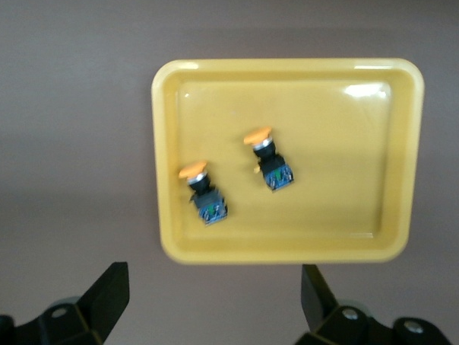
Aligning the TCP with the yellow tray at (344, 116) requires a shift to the right.
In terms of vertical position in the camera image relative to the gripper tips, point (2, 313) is further down.
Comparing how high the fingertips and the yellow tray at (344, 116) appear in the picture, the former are lower.
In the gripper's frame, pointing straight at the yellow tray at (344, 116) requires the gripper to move up.
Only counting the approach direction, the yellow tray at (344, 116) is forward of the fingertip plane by 24 centimeters.
